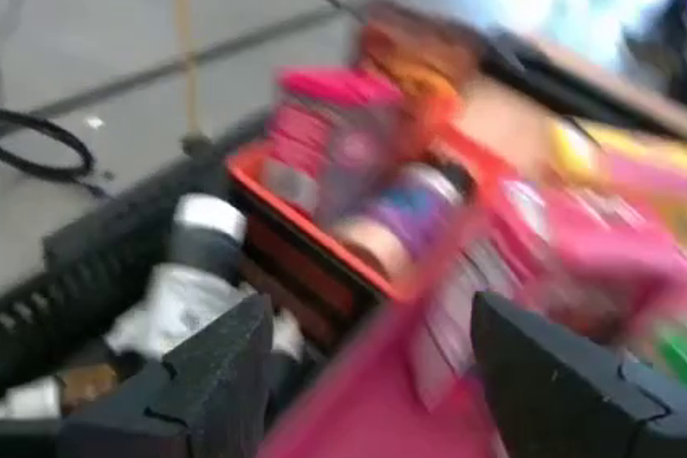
[INFO] the cap at x=203, y=211 L/R: Left.
